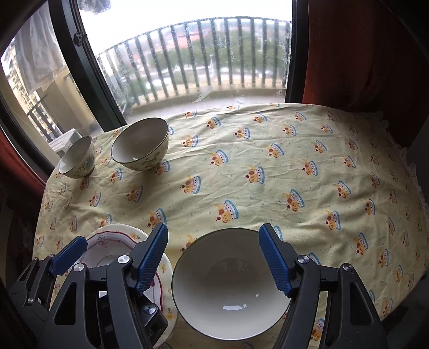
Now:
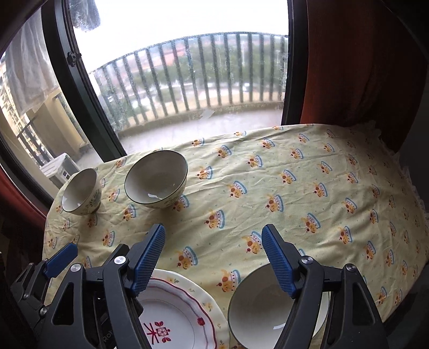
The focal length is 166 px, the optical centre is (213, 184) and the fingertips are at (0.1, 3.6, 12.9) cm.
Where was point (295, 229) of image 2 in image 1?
[273, 204]
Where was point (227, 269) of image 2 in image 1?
[193, 234]
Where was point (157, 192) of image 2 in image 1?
[140, 155]
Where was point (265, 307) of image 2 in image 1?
[218, 282]
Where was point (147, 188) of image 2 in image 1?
[132, 152]
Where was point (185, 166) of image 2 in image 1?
[166, 130]
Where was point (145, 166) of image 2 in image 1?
[134, 133]
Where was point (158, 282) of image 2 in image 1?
[122, 236]
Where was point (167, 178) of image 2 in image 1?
[150, 143]
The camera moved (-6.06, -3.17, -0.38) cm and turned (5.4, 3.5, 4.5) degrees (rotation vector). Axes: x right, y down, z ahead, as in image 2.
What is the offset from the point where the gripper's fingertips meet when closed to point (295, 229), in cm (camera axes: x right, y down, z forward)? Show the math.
Same point in image 1: (273, 204)
Lens distortion: too large to triangulate
Depth by eye ≈ 26.5 cm
Right of the camera ≈ 14.8 cm
Down from the camera ≈ 8.2 cm
From the fingertips = (right, down, depth) − fingertips = (14.8, 8.2, 26.5) − (0.1, 3.6, 12.9) = (14.7, 4.6, 13.6) cm
Would closing now pinch that exact spot? no
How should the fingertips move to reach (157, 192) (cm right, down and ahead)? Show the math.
Same point in image 1: (140, 155)
Lens distortion: too large to triangulate
Depth by eye ≈ 31.7 cm
Right of the camera ≈ -11.1 cm
Down from the camera ≈ 1.7 cm
From the fingertips = (right, down, depth) − fingertips = (-11.1, 1.7, 31.7) − (0.1, 3.6, 12.9) = (-11.2, -1.9, 18.8) cm
Would closing now pinch that exact spot? no
